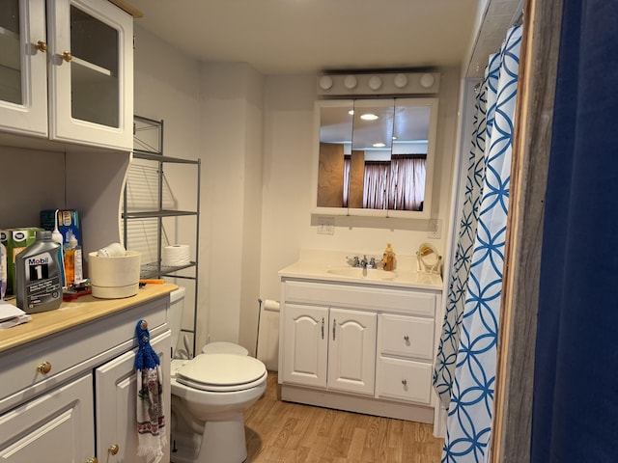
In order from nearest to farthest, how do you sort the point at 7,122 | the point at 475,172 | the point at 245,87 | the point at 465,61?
1. the point at 7,122
2. the point at 475,172
3. the point at 465,61
4. the point at 245,87

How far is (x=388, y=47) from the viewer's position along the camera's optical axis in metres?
2.37

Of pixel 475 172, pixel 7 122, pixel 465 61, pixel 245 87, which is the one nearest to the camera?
pixel 7 122

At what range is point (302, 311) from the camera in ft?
8.47

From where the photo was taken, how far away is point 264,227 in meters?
3.12

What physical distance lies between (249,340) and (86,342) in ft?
5.96

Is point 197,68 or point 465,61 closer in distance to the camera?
point 465,61

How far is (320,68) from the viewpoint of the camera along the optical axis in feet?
9.21

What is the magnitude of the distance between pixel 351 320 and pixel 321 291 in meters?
0.26

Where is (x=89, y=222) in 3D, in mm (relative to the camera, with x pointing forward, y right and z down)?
(1678, -921, -38)

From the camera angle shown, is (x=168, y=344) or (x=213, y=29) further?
(x=213, y=29)

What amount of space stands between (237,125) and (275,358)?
1777mm

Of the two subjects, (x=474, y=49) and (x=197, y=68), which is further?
(x=197, y=68)

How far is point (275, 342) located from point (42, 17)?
250cm

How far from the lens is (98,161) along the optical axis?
165cm

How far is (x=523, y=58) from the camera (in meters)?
0.70

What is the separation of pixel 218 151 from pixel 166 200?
53cm

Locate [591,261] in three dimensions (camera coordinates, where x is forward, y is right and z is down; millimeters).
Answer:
(409, 289, 31)

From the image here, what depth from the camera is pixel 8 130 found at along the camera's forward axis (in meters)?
1.15

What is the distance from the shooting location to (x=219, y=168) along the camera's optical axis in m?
2.81

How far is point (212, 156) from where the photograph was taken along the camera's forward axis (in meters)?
2.82

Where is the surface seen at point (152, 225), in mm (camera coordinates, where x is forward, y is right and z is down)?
(2385, -935, -37)

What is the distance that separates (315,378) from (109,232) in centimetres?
159
